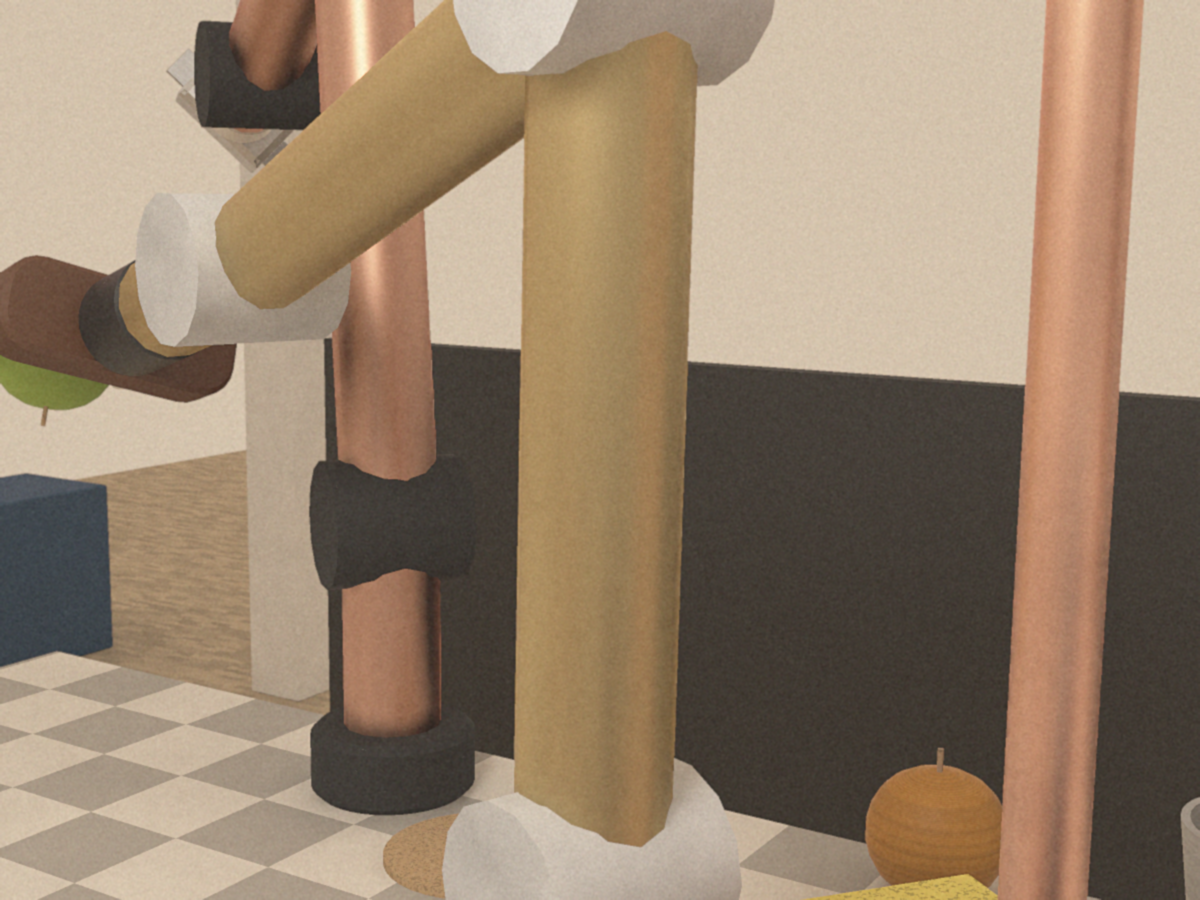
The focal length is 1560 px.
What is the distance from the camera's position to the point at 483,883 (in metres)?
0.460

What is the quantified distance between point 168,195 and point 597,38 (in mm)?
276

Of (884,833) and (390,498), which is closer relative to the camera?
(884,833)

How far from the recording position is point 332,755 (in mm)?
758

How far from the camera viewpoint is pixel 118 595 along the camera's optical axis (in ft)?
13.406

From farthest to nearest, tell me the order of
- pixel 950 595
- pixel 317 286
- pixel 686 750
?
pixel 686 750 → pixel 950 595 → pixel 317 286

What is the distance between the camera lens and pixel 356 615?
0.762 metres

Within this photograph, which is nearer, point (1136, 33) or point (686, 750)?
point (1136, 33)

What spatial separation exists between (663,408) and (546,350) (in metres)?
0.036

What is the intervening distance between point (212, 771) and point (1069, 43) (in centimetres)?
60.2

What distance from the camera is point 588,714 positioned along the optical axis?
442 millimetres

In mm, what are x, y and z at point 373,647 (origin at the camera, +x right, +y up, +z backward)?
(-110, -96, -760)

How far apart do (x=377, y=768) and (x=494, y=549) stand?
431mm

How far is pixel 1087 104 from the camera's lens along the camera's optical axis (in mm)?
376

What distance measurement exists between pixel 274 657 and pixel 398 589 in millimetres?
2584

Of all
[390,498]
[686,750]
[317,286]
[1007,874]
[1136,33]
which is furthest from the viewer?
[686,750]

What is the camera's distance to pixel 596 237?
1.374 ft

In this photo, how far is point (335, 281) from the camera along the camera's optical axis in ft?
2.108

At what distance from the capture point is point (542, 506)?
1.435 ft

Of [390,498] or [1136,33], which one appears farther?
[390,498]

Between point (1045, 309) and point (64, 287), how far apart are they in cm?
48.9

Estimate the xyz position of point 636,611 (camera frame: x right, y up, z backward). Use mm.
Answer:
(10, -45, -439)

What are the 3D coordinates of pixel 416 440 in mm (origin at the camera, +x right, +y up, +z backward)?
(-89, 5, -756)
